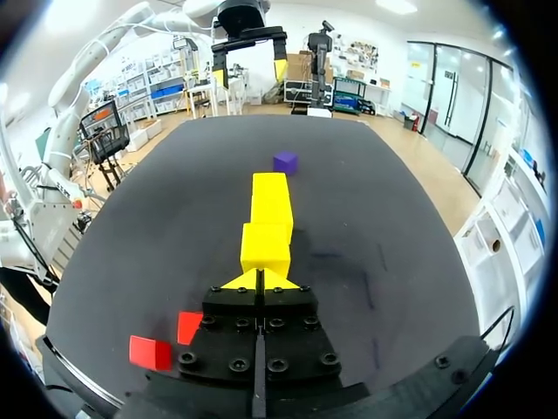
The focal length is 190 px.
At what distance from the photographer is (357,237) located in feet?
0.716

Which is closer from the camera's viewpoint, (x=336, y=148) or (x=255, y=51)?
(x=336, y=148)

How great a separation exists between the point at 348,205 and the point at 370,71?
4.638m

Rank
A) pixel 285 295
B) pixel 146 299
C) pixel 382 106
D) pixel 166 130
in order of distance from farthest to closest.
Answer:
pixel 382 106 > pixel 166 130 > pixel 146 299 > pixel 285 295

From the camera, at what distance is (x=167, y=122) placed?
10.134 feet

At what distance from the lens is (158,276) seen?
0.182m

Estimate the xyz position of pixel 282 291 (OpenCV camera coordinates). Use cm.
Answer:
(0.7, 4.0, 7.6)

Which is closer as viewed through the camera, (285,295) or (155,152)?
(285,295)

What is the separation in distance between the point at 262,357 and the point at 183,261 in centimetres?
14.1

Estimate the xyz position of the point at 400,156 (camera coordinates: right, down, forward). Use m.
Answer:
(1.804, -0.635, 1.966)

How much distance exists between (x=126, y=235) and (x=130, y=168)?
226.9 centimetres

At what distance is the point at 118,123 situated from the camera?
1.225 meters

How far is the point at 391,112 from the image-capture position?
3.439 metres

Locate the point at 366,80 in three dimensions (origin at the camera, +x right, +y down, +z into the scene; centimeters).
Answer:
(229.9, -284.8, 311.3)

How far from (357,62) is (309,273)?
15.207 ft

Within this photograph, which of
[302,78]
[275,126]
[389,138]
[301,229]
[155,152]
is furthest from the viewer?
[302,78]

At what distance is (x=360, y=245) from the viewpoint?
209 mm

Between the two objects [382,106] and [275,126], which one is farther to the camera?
[382,106]

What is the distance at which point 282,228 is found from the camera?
0.125 metres

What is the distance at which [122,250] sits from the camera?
203mm

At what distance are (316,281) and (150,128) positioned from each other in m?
3.314

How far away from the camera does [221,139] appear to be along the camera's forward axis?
44.4 cm

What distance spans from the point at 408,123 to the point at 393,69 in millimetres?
1465
